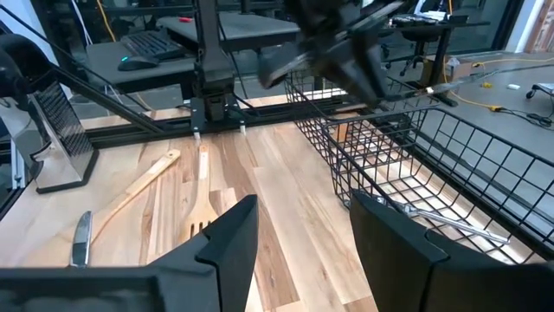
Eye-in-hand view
To move the utensil at pixel <83, 230> farther from the middle of the picture, which way would it have to go, right or left?
left
After a top-bottom mirror of this image, would the utensil at pixel <83, 230> sit in the left or right half?
left
